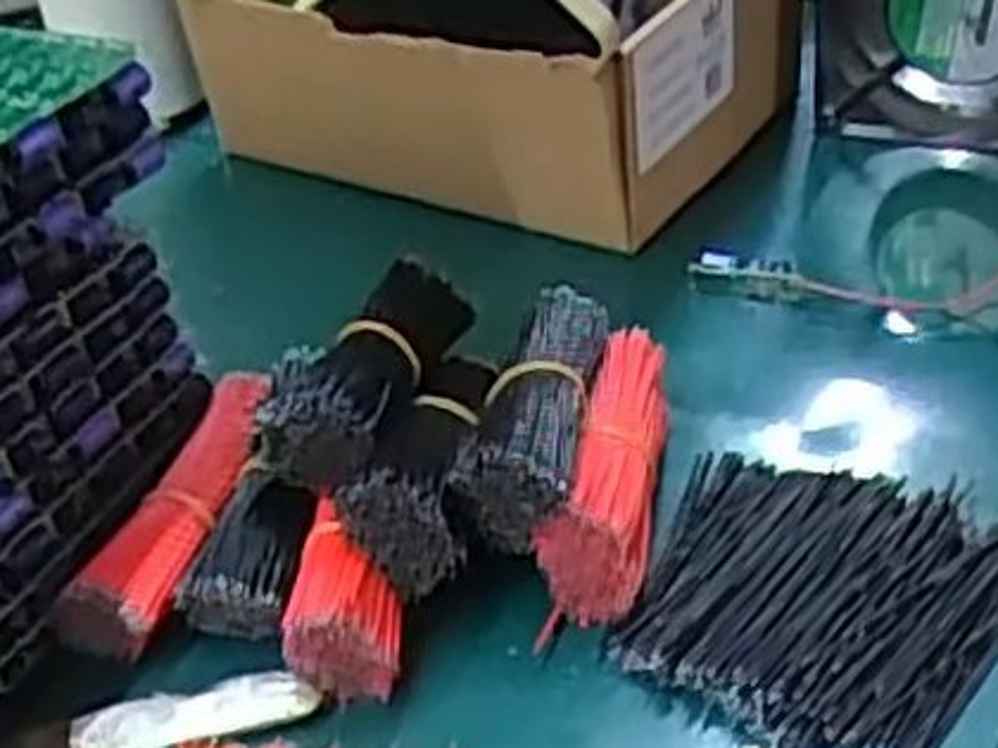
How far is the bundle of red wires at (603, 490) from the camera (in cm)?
45.9
